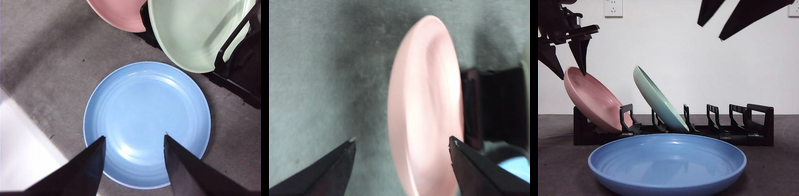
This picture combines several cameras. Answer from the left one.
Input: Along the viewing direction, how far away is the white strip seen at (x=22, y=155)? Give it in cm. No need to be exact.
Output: The white strip seen at (x=22, y=155) sits about 34 centimeters away.
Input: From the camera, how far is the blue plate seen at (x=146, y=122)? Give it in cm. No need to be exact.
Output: 31 centimeters from the camera.
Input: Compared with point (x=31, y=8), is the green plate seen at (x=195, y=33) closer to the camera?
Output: Yes.
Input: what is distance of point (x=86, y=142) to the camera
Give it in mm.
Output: It's about 291 millimeters away.
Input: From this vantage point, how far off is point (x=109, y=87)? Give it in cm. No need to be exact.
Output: Point (x=109, y=87) sits about 33 centimeters away.
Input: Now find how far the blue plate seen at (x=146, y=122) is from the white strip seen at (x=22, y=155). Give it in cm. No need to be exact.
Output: About 24 centimeters apart.
